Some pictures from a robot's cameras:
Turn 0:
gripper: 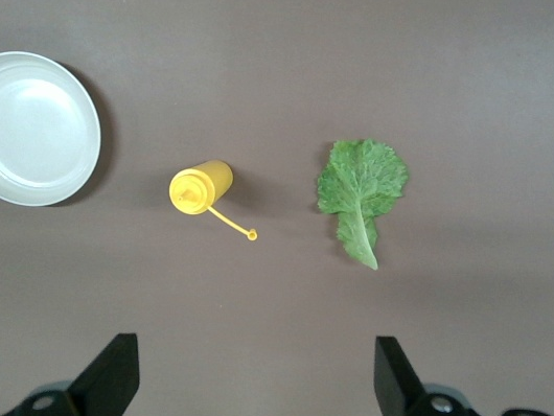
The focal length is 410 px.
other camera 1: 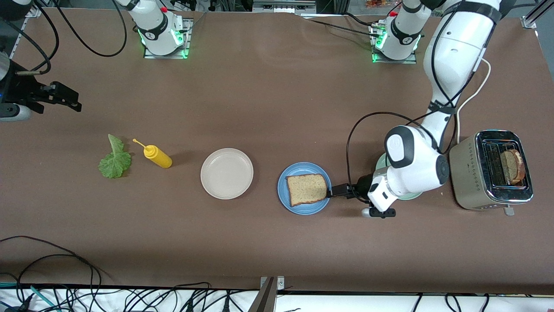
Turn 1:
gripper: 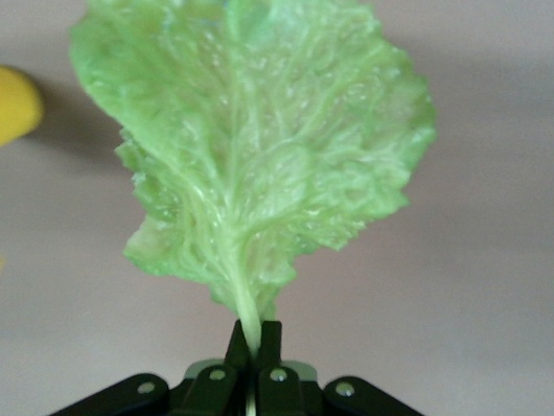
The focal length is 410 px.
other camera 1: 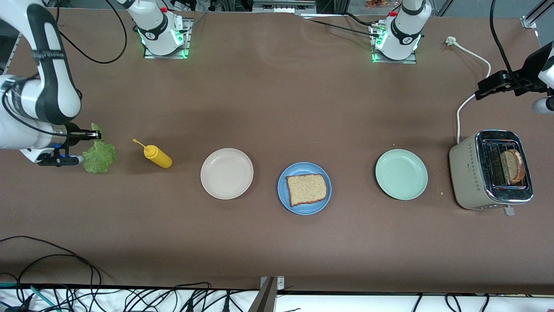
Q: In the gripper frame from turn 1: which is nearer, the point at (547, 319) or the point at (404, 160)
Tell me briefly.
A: Looks like the point at (404, 160).
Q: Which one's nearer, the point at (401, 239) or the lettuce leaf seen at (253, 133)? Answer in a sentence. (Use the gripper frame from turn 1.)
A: The closer one is the lettuce leaf seen at (253, 133).
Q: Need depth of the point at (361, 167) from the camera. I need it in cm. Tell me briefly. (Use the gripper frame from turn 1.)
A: Approximately 14.5 cm.
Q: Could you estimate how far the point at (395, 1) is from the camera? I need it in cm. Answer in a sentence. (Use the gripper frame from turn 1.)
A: I'd say 22.0 cm.
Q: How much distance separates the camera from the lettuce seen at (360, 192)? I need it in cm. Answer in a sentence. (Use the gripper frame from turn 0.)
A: Its depth is about 52.9 cm.
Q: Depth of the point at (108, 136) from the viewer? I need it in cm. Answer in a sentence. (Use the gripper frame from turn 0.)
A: The point at (108, 136) sits about 55.2 cm away.
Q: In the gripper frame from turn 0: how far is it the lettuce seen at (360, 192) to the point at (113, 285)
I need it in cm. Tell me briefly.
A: 38.0 cm or so.
